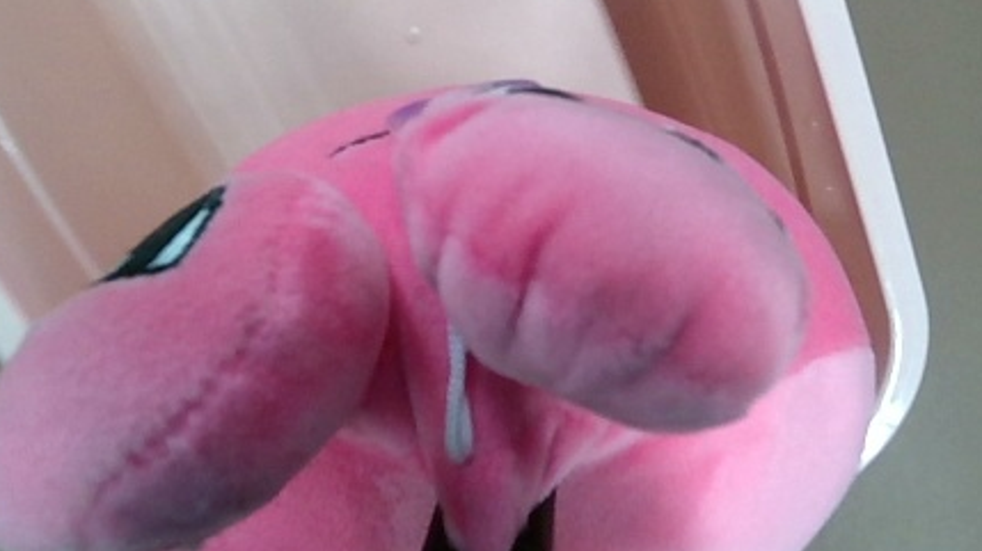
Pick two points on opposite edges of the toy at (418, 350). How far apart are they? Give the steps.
Real size ≈ 14.4 cm
Edges: (74, 297), (868, 420)
Size in pixels = √((868 − 74)² + (420 − 297)²) = 803 px
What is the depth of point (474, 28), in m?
0.352
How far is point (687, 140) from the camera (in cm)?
14.3
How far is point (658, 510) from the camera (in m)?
0.151
